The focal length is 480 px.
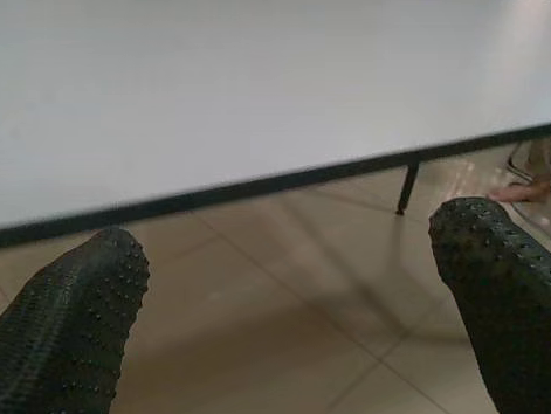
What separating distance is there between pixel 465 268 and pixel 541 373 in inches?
0.97

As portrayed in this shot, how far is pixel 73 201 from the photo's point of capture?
27.0 centimetres

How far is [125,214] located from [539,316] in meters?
0.24

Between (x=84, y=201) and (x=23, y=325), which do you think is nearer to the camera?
(x=23, y=325)

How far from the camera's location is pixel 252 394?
34.53 inches

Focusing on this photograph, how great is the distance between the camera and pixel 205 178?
30.1 cm

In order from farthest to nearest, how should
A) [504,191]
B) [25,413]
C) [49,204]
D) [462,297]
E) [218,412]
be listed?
[504,191], [218,412], [49,204], [462,297], [25,413]

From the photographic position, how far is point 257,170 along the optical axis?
12.42 inches

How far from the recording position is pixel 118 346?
85mm

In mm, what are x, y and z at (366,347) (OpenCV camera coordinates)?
(187, 292, 988)

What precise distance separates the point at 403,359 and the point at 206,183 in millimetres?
811

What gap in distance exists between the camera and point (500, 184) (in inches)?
61.11

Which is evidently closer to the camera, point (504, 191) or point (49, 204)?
point (49, 204)

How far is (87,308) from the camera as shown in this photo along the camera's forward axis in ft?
0.24

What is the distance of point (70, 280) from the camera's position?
0.241 feet

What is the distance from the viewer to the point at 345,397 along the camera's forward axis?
2.934 ft

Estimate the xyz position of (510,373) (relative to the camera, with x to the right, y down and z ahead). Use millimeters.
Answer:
(37, 26, 76)

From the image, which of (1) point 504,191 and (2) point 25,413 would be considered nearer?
(2) point 25,413

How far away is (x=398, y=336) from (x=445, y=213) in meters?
0.99

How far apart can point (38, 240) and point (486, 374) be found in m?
0.24

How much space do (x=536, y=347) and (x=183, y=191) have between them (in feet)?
0.78

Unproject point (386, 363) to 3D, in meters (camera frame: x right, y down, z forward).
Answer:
(0.223, 0.316, 0.965)

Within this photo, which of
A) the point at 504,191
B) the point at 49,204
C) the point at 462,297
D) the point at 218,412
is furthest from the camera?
the point at 504,191
